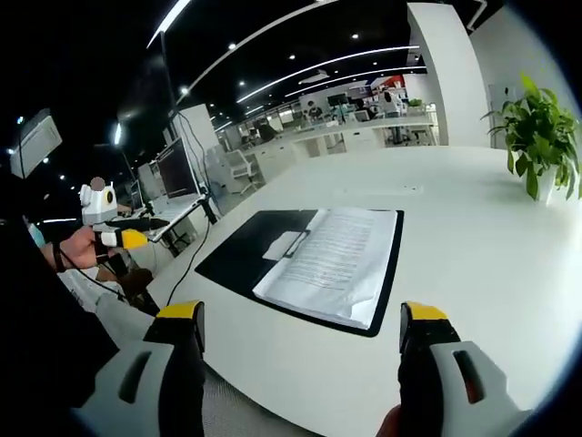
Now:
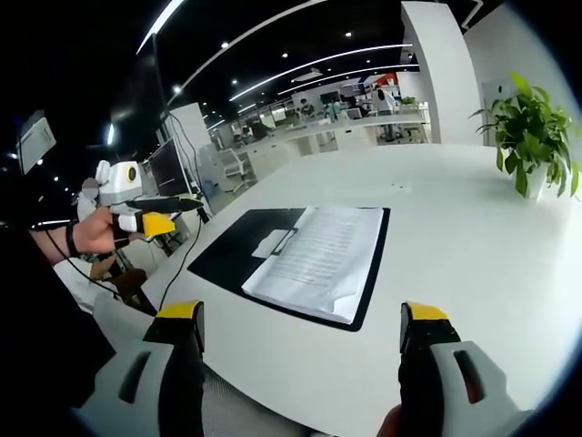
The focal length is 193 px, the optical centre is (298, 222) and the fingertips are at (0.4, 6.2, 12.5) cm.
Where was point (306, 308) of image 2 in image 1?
[322, 313]
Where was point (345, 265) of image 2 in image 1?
[361, 269]
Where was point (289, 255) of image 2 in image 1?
[302, 258]
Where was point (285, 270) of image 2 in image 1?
[299, 273]
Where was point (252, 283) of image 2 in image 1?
[264, 286]
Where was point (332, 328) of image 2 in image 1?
[348, 333]
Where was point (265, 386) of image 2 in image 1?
[275, 391]
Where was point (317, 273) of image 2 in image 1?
[333, 277]
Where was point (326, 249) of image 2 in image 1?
[341, 252]
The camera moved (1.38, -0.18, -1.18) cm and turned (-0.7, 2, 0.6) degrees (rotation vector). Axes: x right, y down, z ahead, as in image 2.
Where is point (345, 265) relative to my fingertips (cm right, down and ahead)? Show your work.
In image 1: (361, 269)
Lens distortion: small
Corrected for the turn = (361, 269) rotated by (0.7, -2, -0.6) degrees = (354, 265)
Shift in x = 354 - 345 = 9 px, too small to triangulate
Estimated depth ≈ 32.1 cm
Right of the camera ≈ 8.1 cm
Down from the camera ≈ 7.4 cm
Offset = (right, down, depth) - fingertips = (8.1, 7.4, 32.1) - (0.4, 6.2, 12.5) = (7.7, 1.2, 19.6) cm
Between the fingers? no
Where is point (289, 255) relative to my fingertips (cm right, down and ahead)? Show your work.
In image 1: (302, 258)
Lens distortion: small
Corrected for the turn = (302, 258) rotated by (0.7, -2, -0.6) degrees = (296, 256)
Shift in x = 296 - 289 = 7 px, too small to triangulate
Estimated depth ≈ 39.1 cm
Right of the camera = (x - centre x) × depth / focal length = (289 - 298) × 39.1 / 193 = -1.8 cm
Down from the camera = (y - centre y) × depth / focal length = (255 - 222) × 39.1 / 193 = 6.7 cm
Offset = (right, down, depth) - fingertips = (-1.8, 6.7, 39.1) - (0.4, 6.2, 12.5) = (-2.2, 0.5, 26.6) cm
Between the fingers? no
